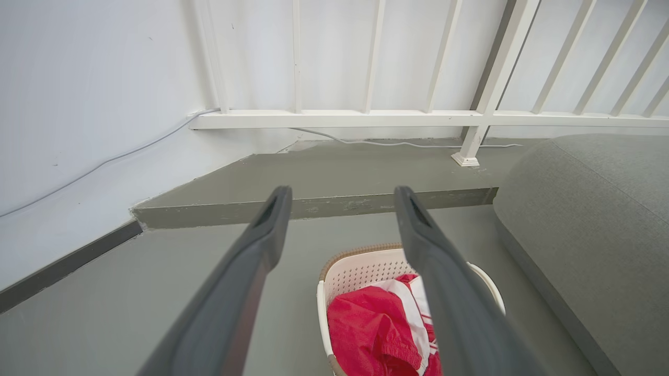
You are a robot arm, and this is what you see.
Check the photo: how much farther is the surface at (448, 112) than the surface at (191, 211), in inches? 5 inches.
Check the photo: how much farther is the surface at (566, 73) than the surface at (528, 233), in inches? 12 inches.
Check the photo: how much farther is the surface at (396, 131) than the surface at (52, 301), in inches? 21 inches.
